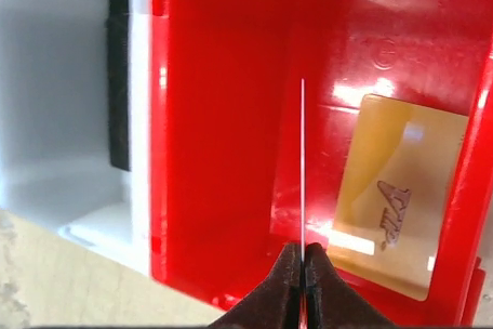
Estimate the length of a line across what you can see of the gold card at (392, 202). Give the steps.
True size ≈ 8.5 cm
Endpoints: (374, 281), (415, 105)
Size in pixels = √((415 - 374)² + (281 - 105)²) = 181 px
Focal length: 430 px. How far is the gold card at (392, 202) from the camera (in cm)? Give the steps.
Distance from the camera = focal length · true size / size in pixels = 430 · 8.5 / 181 = 20.2 cm
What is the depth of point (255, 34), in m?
0.176
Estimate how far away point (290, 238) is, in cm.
22.2
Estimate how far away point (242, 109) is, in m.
0.183
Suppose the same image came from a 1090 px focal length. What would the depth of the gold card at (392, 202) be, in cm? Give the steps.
Distance from the camera = focal length · true size / size in pixels = 1090 · 8.5 / 181 = 51.2 cm
